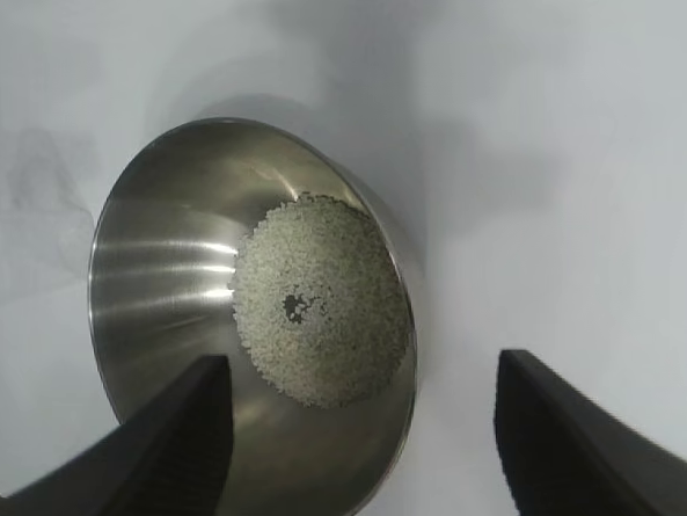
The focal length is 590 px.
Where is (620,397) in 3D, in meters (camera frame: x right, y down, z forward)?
(0.130, 0.065, 0.282)

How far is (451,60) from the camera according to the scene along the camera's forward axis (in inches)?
12.24

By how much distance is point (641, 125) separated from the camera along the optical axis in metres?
0.272

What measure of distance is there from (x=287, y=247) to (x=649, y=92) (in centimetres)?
20.6

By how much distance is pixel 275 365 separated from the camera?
0.361 meters

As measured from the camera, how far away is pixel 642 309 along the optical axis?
0.905ft

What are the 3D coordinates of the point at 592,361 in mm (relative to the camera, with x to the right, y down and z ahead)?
(119, 49, 286)

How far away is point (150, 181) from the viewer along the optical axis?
0.308m

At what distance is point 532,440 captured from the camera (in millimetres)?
101

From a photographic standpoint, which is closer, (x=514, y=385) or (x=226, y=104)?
(x=514, y=385)

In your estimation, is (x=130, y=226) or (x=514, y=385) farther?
(x=130, y=226)

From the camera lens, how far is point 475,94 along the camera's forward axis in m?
0.306

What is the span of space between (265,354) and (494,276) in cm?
14.6

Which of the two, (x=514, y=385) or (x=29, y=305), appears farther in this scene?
(x=29, y=305)

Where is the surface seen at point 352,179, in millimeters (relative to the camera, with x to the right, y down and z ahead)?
(4, -36, 268)

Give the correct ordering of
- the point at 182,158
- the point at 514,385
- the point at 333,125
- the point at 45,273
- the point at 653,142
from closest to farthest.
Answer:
the point at 514,385 → the point at 653,142 → the point at 182,158 → the point at 333,125 → the point at 45,273

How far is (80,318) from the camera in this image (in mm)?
447

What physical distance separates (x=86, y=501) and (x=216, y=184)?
0.276m

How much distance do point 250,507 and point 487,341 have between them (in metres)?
0.141

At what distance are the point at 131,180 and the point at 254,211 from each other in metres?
0.078

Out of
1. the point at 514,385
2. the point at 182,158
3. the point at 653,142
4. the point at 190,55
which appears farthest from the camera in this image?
the point at 190,55

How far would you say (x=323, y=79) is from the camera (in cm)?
34.5

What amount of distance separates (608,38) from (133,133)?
0.997 ft
